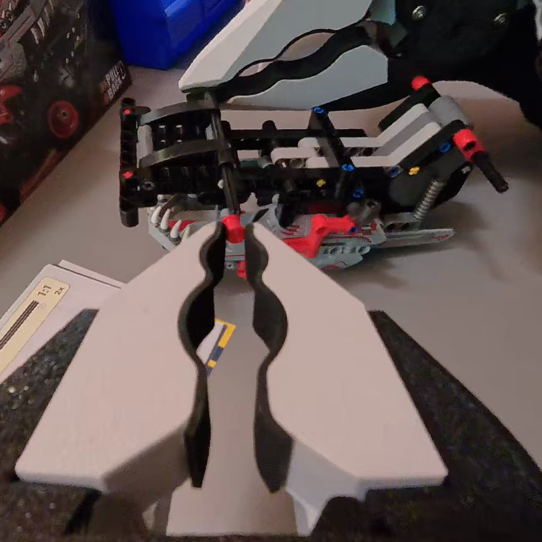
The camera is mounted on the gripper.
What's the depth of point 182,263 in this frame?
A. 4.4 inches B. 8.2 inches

A

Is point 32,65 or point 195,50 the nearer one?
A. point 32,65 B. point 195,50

A

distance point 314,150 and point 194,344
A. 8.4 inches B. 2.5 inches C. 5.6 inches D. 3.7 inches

C

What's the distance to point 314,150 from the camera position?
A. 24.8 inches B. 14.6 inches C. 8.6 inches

C

